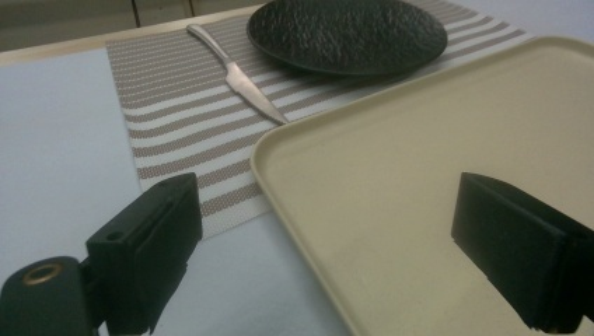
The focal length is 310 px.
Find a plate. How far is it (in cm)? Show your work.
Position in the image: (332, 37)
Edges: (248, 37), (446, 37)
Size in pixels = 446 − 248 = 198 px
Actual size ≈ 19.9 cm
Depth = focal length × actual size / size in pixels = 310 × 19.9 / 198 = 31.2 cm
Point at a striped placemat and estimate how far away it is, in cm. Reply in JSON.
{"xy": [195, 128], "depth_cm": 24.0}
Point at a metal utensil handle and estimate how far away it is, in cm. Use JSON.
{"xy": [199, 31], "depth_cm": 35.7}
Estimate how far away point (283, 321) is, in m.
0.15
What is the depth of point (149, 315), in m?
0.07
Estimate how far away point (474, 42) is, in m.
0.34
